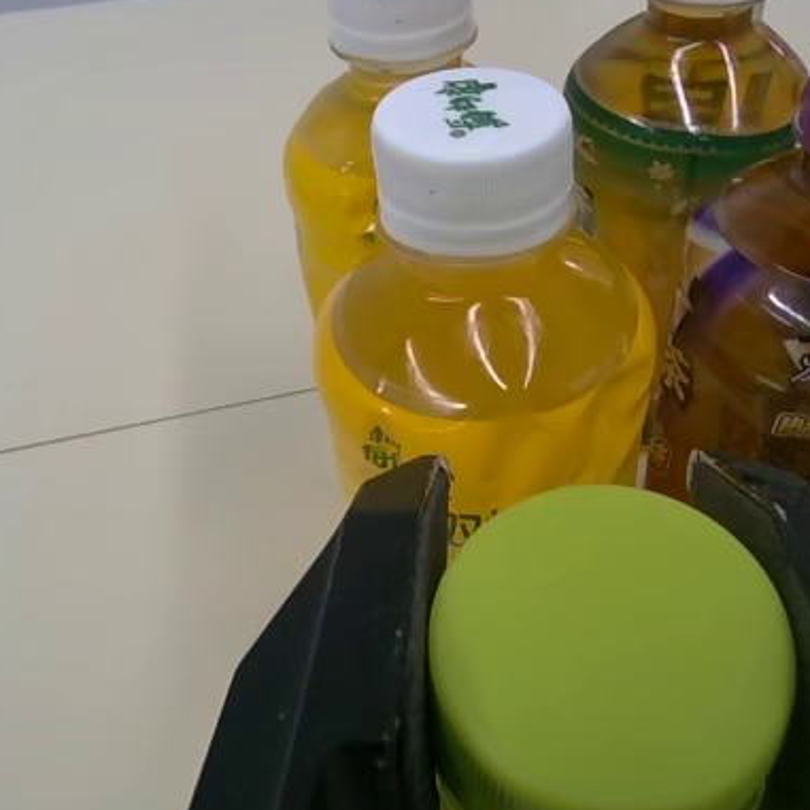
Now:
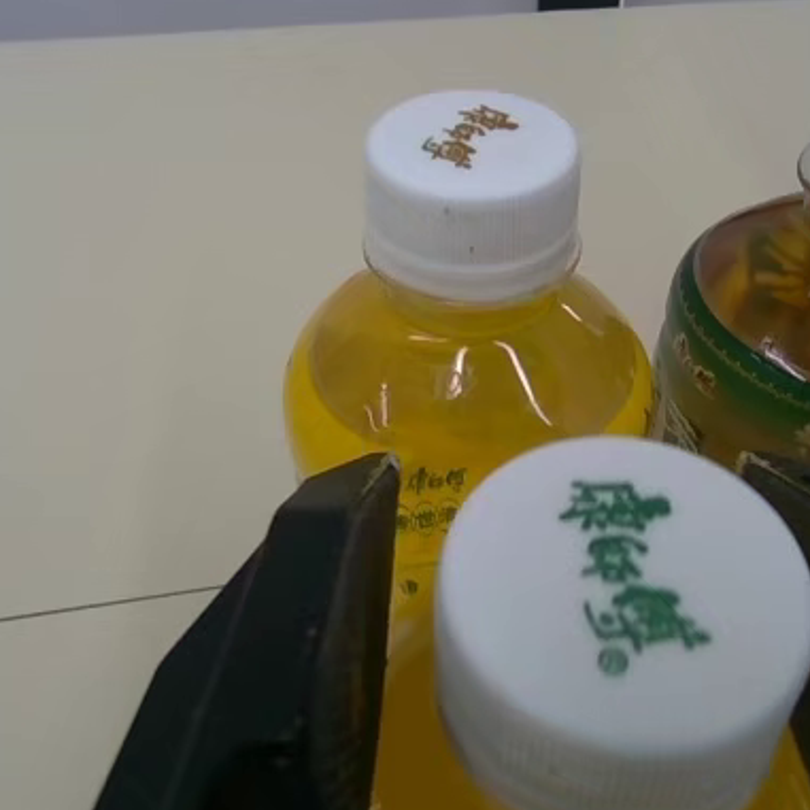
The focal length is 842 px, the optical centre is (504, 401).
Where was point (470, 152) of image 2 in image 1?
out of view
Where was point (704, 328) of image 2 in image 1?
[587, 110]
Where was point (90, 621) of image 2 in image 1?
[150, 435]
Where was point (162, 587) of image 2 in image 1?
[204, 408]
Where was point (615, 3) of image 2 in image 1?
out of view
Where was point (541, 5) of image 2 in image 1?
out of view
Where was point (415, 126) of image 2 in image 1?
out of view
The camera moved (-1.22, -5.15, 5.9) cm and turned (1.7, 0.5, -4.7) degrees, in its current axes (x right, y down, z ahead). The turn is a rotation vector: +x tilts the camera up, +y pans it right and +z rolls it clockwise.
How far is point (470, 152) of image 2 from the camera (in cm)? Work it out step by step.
In image 1: out of view, so can't triangulate
Depth ~ 10.9 cm
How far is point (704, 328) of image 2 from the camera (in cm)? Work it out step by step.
In image 1: (587, 110)
Lens distortion: small
Corrected for the turn = (587, 110) rotated by (-1.7, -0.5, 4.7) degrees = (601, 145)
Shift in y = 145 - 328 = -183 px
Pixels from centre = 145 - 401 = -256 px
Depth = (focal length * move down - pixels from centre * move ahead) / shift = (842 * (-5.15) - (-256) * 5.9) / (-183) = (-4336.3 - (-1510.4)) / (-183) = -2825.9 / (-183) = 15.4 cm
